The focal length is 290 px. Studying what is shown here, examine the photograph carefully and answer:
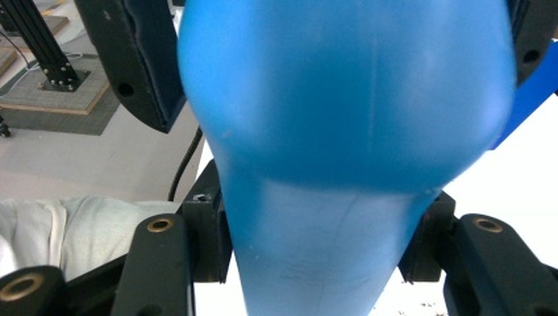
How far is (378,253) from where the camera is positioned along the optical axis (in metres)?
0.063

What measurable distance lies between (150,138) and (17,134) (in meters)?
0.576

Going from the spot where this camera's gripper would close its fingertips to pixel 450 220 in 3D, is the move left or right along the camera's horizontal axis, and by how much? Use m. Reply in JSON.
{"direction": "right", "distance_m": 0.036}

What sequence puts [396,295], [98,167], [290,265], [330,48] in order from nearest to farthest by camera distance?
[330,48] < [290,265] < [396,295] < [98,167]

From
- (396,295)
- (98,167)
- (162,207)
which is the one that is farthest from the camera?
(98,167)

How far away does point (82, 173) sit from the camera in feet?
3.739

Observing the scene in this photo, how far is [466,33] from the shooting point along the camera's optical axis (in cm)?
3.7

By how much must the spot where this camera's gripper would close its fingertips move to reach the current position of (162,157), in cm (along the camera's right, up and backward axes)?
(-49.9, 0.8, -109.6)

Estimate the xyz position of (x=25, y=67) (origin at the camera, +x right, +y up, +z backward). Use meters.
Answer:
(-1.358, 0.483, -1.527)

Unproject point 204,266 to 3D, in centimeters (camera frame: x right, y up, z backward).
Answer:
(-2.0, -2.9, -7.6)

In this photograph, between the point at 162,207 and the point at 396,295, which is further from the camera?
the point at 162,207

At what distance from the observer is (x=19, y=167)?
1140 mm

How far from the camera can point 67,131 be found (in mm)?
1276

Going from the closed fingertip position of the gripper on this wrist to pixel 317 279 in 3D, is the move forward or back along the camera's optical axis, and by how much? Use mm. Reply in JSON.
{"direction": "back", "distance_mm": 44}

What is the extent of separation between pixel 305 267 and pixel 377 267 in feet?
0.058

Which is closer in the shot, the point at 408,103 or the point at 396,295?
the point at 408,103

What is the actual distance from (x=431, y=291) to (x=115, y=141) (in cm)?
132.5

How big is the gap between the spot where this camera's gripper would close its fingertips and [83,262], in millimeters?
406

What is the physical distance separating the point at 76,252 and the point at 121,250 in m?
0.055

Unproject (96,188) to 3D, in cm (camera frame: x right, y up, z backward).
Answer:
(-70.1, -12.1, -109.7)

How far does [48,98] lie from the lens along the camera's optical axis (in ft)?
4.522

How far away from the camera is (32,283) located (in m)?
0.053

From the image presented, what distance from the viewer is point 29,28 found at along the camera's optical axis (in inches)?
47.42

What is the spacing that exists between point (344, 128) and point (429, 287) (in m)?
0.292

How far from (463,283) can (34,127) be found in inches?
66.01

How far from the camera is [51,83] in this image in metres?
1.437

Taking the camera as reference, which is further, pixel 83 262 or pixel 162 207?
pixel 162 207
